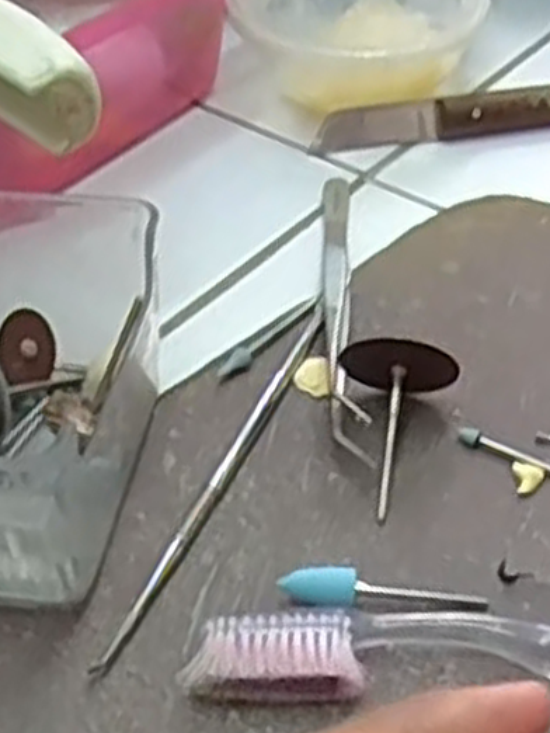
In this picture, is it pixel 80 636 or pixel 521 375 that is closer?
pixel 80 636

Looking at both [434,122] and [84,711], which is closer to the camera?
[84,711]

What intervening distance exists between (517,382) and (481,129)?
0.139m

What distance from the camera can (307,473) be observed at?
0.301 m

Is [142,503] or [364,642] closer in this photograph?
[364,642]

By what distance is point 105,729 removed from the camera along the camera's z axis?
0.824 feet

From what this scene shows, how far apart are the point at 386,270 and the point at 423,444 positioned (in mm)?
77

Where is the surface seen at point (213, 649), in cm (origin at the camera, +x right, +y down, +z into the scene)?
(-1.4, 6.4, 25.1)

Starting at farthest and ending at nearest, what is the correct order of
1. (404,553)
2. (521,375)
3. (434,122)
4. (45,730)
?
(434,122), (521,375), (404,553), (45,730)

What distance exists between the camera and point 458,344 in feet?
1.098

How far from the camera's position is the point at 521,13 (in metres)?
0.500

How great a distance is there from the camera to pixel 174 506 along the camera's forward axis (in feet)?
0.965

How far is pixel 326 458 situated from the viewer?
304 mm

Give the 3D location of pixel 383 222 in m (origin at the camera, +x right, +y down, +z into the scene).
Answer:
(0.040, -0.052, 0.390)

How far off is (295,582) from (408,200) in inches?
7.06

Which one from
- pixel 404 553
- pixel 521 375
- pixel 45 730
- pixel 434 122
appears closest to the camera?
pixel 45 730

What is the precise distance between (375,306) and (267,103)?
13.4 centimetres

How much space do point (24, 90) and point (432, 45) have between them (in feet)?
0.617

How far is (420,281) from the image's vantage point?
357 millimetres

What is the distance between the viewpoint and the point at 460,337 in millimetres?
336

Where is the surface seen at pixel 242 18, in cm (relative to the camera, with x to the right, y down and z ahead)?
(-1.3, -13.4, 41.3)

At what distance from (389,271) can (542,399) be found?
2.83 inches

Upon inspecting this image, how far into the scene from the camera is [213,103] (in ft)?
1.482
